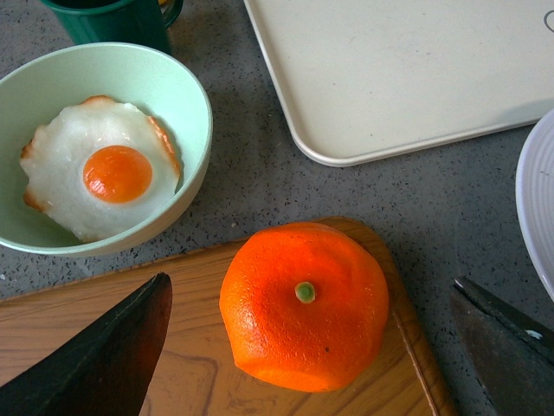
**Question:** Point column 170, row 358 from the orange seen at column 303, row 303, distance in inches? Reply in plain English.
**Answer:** The straight-line distance between point column 170, row 358 and the orange seen at column 303, row 303 is 3.4 inches.

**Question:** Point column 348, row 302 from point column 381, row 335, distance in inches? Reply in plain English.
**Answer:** The straight-line distance between point column 348, row 302 and point column 381, row 335 is 0.8 inches.

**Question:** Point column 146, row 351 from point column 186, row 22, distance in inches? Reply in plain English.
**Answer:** The straight-line distance between point column 146, row 351 and point column 186, row 22 is 11.8 inches.

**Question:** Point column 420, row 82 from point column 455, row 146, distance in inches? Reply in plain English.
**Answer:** The straight-line distance between point column 420, row 82 and point column 455, row 146 is 2.5 inches.

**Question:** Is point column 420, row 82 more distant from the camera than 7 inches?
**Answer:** yes

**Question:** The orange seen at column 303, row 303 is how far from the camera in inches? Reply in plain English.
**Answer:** The camera depth at the orange seen at column 303, row 303 is 5.1 inches.

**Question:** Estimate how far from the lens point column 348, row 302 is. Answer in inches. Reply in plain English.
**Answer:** The camera depth at point column 348, row 302 is 5.2 inches.

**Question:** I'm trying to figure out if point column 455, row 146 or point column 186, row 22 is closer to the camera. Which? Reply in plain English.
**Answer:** Of point column 455, row 146 and point column 186, row 22, the lower depth value goes to point column 455, row 146.

